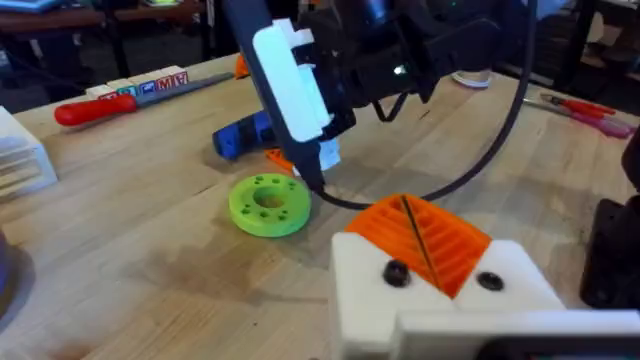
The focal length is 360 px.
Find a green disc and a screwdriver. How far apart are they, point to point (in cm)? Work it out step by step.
Green disc: pixel (270, 199), depth ≈ 41.7 cm
Screwdriver: pixel (74, 114), depth ≈ 48.0 cm
Offset across the image ≈ 28.8 cm
Depth offset = 48.0 - 41.7 = 6.3 cm
Total distance = sqrt(offset across the image^2 + depth offset^2) = sqrt(28.8^2 + 6.3^2) = 29.5 cm
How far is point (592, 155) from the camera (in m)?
0.583
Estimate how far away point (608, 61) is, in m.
1.405
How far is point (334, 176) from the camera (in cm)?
47.2
